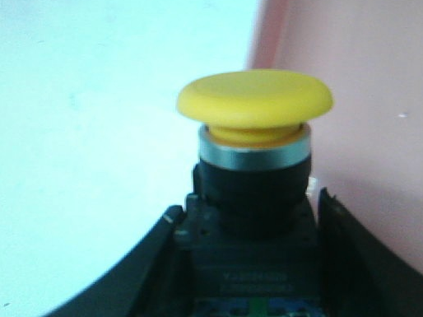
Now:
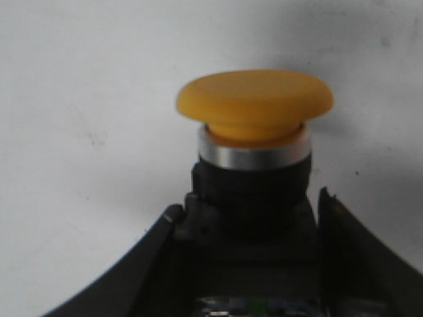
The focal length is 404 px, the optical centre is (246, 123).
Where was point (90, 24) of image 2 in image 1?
out of view
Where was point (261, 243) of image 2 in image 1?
moved
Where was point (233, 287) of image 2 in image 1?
moved
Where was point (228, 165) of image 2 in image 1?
moved
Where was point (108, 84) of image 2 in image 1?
out of view
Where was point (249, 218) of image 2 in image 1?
moved
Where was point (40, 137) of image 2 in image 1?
out of view
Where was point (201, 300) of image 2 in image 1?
moved
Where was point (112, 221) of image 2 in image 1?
out of view
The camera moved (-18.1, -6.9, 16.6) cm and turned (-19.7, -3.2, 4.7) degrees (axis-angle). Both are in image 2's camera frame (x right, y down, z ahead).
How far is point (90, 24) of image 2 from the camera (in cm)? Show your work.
In image 1: out of view, so can't triangulate
Depth by eye ≈ 17.3 cm
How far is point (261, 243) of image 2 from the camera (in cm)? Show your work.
In image 1: it moved, so can't triangulate
Depth by eye ≈ 9.8 cm
